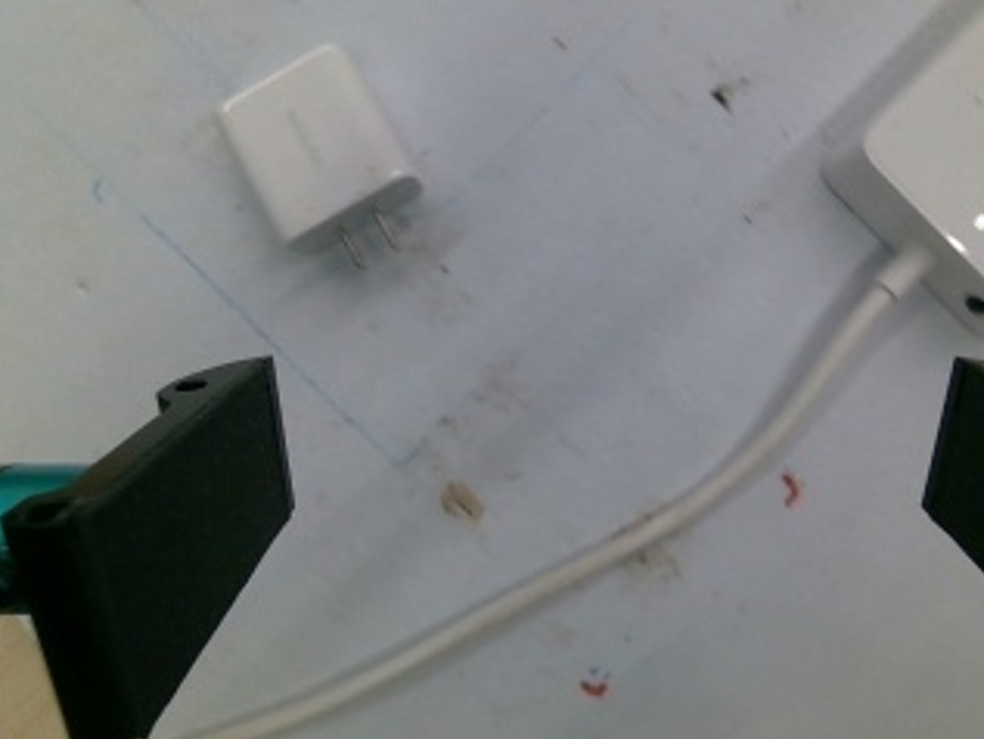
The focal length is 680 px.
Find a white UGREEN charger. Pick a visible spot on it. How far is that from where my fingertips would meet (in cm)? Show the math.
Where the fingertips would meet: at (604, 417), depth ≈ 11.4 cm
White UGREEN charger: at (321, 150), depth ≈ 22.0 cm
Forward = object depth − fingertip depth = 22.0 − 11.4 = 10.6 cm
Right of the fingertips ≈ -8.3 cm
Down from the fingertips ≈ -8.0 cm
Distance = √(forward² + right² + down²) = √(10.6² + (-8.3)² + (-8.0)²) = 15.7 cm
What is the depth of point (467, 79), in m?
0.231
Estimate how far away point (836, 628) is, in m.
0.234
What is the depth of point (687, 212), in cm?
23.1
